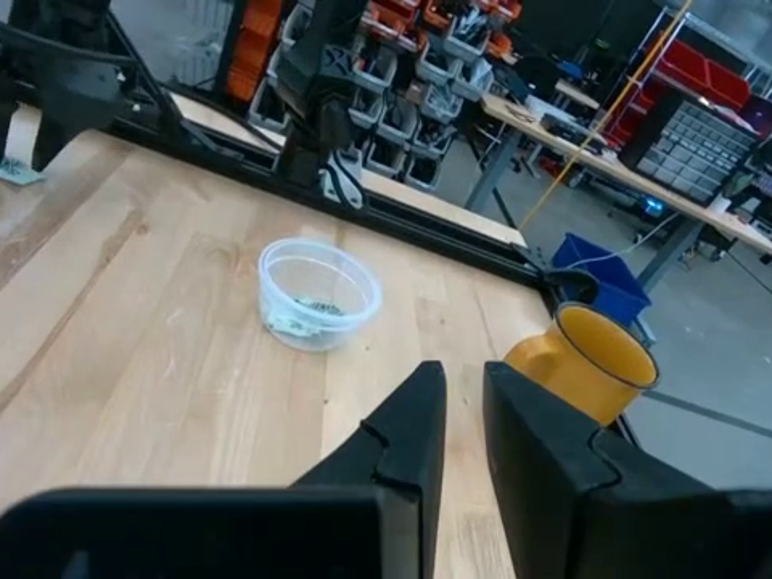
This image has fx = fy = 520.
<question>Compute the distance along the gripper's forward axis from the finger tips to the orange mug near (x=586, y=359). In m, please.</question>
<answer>0.297 metres.</answer>
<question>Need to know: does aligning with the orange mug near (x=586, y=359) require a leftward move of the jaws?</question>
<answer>No.</answer>
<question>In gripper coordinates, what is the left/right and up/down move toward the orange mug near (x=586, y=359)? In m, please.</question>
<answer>Right by 0.138 metres / down by 0.153 metres.</answer>
